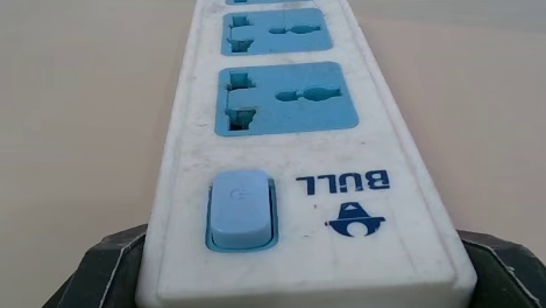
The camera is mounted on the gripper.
<question>What's the depth to the power strip?</question>
<answer>About 7.7 centimetres</answer>
<question>open gripper how much for the blue switch?</question>
<answer>About 1.1 centimetres</answer>
